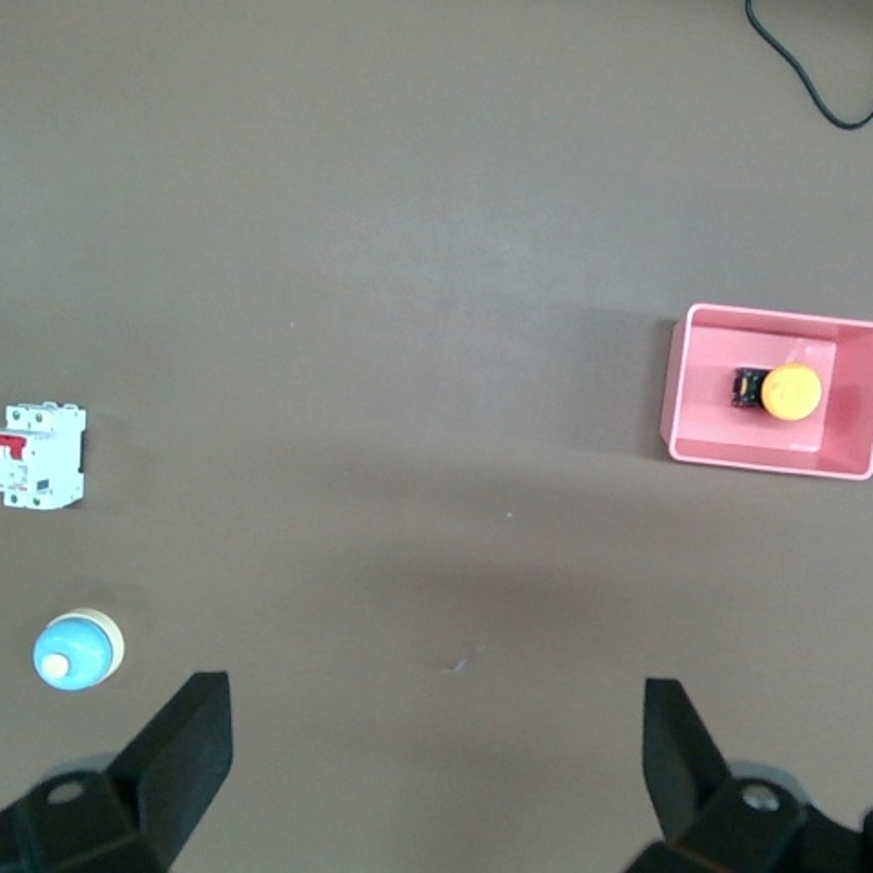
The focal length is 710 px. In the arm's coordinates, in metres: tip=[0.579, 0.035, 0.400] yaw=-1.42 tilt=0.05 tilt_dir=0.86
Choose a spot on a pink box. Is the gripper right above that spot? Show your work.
Pink box: pixel (717, 341)
Where the gripper would land: (488, 474)
Gap right in the image ≈ 0.181 m
Gap up in the image ≈ 0.103 m
Image right, in the arm's axes = (cos(yaw), sin(yaw)) = (cos(-1.42), sin(-1.42)) = (0.150, -0.989)
Image up, in the arm's axes = (-sin(yaw), cos(yaw)) = (0.989, 0.150)
Move = gap right × image right + gap up × image up = 0.181 × (0.150, -0.989) + 0.103 × (0.989, 0.150) = (0.129, -0.164) m
New position = tip + move = (0.579, 0.035) + (0.129, -0.164) = (0.708, -0.129) m
Distance to move = √(0.129² + (-0.164)²) = 0.209 m
Lined up (within 0.02 m)? 0.209 ≥ 0.02, so no
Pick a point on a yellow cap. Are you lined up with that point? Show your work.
Yellow cap: pixel (790, 390)
Where the gripper would land: (488, 474)
Gap right in the image ≈ 0.206 m
Gap up in the image ≈ 0.066 m
Image right, in the arm's axes = (cos(yaw), sin(yaw)) = (cos(-1.42), sin(-1.42)) = (0.150, -0.989)
Image up, in the arm's axes = (-sin(yaw), cos(yaw)) = (0.989, 0.150)
Move = gap right × image right + gap up × image up = 0.206 × (0.150, -0.989) + 0.066 × (0.989, 0.150) = (0.096, -0.194) m
New position = tip + move = (0.579, 0.035) + (0.096, -0.194) = (0.675, -0.159) m
Distance to move = √(0.096² + (-0.194)²) = 0.216 m
Lined up (within 0.02 m)? 0.216 ≥ 0.02, so no
